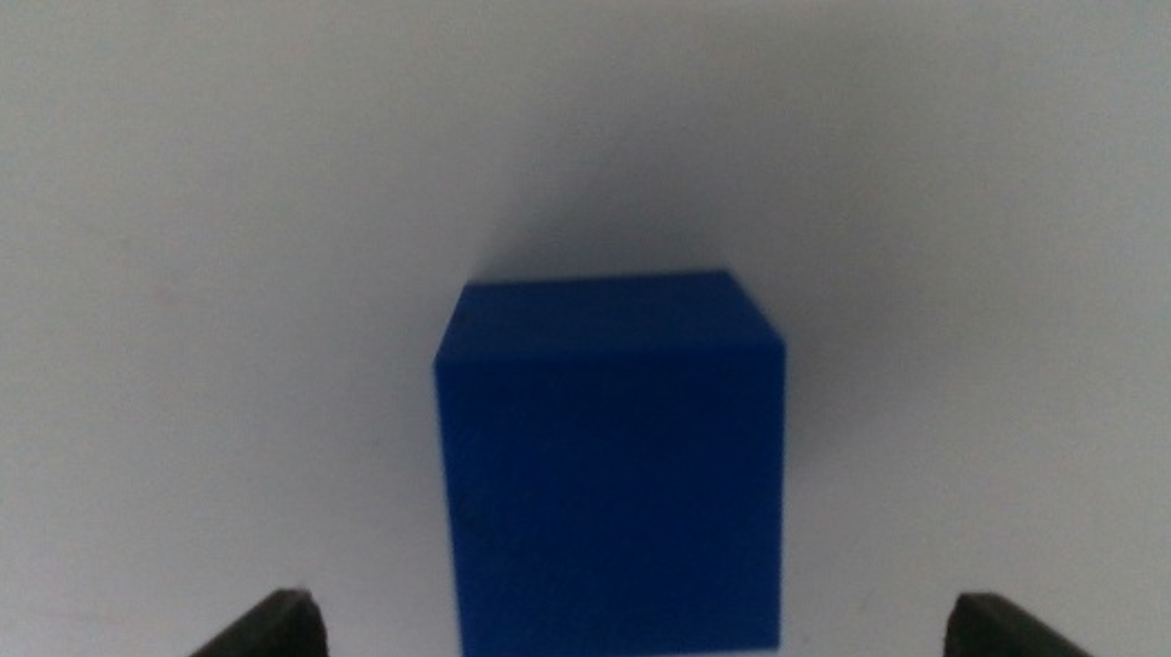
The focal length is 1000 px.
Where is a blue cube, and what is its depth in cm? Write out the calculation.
Location: (609, 377)
Opposite edges: (446, 477), (780, 460)
Size in the image = √((780 − 446)² + (477 − 460)²) = 334 px
Actual size ≈ 4.7 cm
Depth = focal length × actual size / size in the image = 1000 × 4.7 / 334 = 14.1 cm
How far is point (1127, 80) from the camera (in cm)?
17.7
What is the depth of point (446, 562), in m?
0.200
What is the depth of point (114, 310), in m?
0.183
